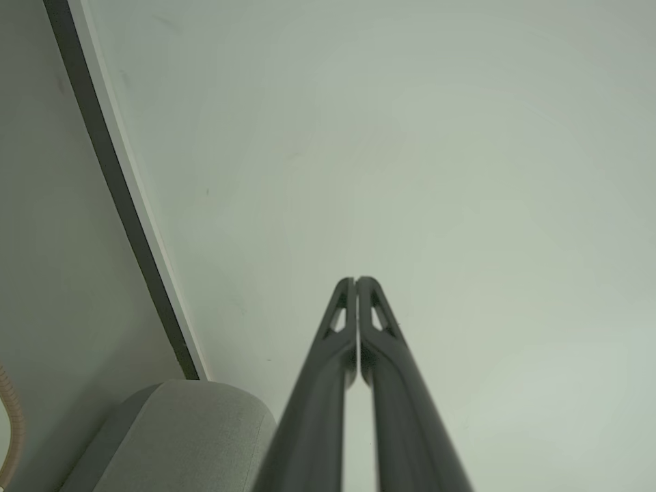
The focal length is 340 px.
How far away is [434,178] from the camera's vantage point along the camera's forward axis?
617 millimetres

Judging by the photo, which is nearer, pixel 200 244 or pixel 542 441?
pixel 200 244

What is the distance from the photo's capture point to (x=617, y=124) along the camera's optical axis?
1.754ft

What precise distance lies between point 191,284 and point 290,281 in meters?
0.23

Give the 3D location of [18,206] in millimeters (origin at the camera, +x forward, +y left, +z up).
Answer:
(504, 458, 58)

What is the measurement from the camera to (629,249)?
0.64m

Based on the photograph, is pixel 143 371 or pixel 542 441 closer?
pixel 143 371

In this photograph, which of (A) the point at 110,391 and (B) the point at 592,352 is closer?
(A) the point at 110,391

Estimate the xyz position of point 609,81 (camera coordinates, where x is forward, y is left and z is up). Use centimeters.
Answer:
(50.8, -45.7, 26.9)

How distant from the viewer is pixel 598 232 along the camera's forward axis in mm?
631

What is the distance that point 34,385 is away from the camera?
52.0 centimetres

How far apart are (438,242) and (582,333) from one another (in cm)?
45.9

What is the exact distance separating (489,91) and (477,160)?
0.370ft

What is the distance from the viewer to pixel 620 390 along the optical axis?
83.9 centimetres

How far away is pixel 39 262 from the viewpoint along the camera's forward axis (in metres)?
0.54

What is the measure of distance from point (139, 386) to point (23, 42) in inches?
26.65

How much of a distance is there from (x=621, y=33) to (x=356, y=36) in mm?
408

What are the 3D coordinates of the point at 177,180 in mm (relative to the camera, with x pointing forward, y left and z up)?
(667, 291, 128)

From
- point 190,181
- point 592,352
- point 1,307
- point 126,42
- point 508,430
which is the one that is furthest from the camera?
point 508,430

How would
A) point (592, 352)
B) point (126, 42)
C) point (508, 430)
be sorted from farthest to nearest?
point (508, 430), point (592, 352), point (126, 42)

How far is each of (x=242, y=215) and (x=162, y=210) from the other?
0.17 metres

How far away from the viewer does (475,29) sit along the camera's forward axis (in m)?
0.50

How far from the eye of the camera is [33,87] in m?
0.52
